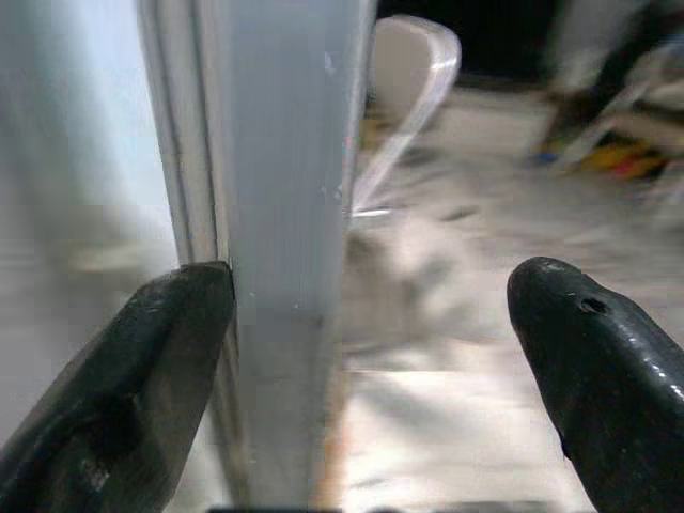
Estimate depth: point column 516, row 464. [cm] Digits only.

91.0

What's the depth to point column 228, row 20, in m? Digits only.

0.071

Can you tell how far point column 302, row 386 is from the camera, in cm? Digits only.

12.2

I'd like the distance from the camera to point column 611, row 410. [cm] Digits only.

6.4

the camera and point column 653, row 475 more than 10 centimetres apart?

No.

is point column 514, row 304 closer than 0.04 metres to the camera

No.

